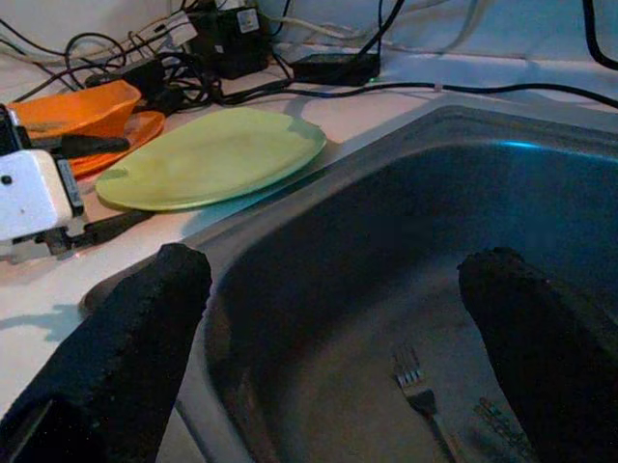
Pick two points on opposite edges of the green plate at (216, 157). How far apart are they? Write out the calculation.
Real span ≈ 23.8 cm
Edges: (100, 196), (313, 125)
Span in pixels = √((313 - 100)² + (196 - 125)²) = 225 px
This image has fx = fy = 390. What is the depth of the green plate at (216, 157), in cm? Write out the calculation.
Depth = focal length × real span / span in pixels = 390 × 23.8 / 225 = 41.3 cm
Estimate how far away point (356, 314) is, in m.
0.41
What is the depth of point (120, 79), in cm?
55.9
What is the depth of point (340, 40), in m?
0.61
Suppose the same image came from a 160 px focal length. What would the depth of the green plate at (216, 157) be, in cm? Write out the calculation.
Depth = focal length × real span / span in pixels = 160 × 23.8 / 225 = 16.9 cm
